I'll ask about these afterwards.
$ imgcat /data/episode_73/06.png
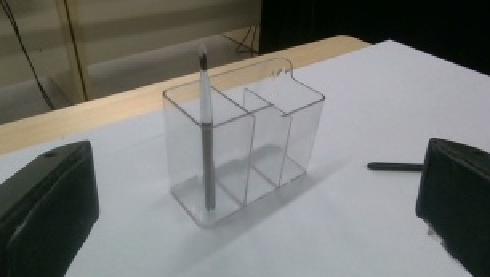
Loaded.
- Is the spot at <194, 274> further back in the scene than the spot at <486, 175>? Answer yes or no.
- yes
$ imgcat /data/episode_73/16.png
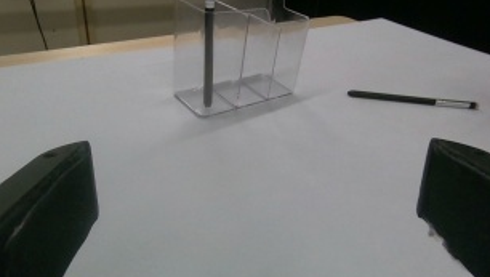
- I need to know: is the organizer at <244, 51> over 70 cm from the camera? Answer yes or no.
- no
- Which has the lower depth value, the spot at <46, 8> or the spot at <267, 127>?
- the spot at <267, 127>
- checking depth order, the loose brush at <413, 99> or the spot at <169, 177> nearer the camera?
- the spot at <169, 177>
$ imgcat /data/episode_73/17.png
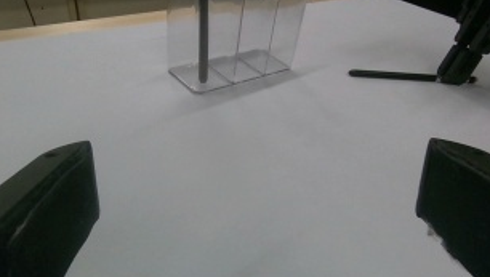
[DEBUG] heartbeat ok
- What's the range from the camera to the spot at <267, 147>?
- 27.3 cm
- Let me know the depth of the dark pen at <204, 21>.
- 27.9 cm
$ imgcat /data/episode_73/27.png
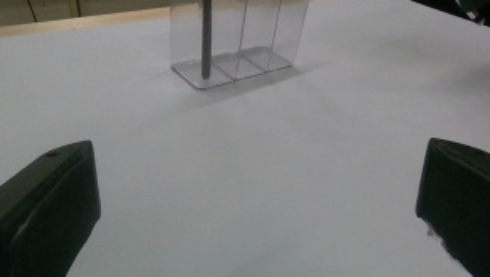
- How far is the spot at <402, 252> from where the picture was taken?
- 20.9 cm
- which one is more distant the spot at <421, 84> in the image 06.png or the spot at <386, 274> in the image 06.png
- the spot at <421, 84> in the image 06.png
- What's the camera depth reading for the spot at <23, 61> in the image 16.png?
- 43.6 cm
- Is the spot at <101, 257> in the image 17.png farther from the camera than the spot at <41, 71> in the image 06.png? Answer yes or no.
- no
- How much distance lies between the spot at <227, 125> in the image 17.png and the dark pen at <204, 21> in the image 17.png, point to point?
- 8.7 cm
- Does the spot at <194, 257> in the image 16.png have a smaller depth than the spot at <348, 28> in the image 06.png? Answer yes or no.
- yes
